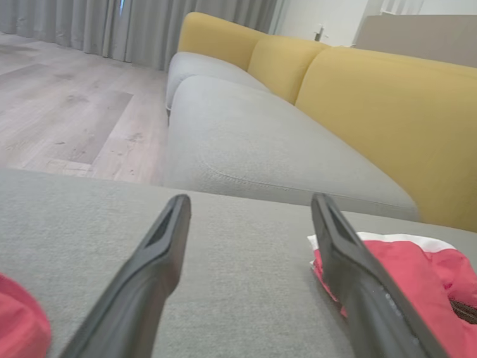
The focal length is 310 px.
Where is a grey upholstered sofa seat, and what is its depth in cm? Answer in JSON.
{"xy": [250, 150], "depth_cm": 65.2}
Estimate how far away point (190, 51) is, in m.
2.576
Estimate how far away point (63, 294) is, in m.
0.199
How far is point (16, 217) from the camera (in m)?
0.255
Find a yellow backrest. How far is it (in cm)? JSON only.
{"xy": [474, 134], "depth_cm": 68.9}
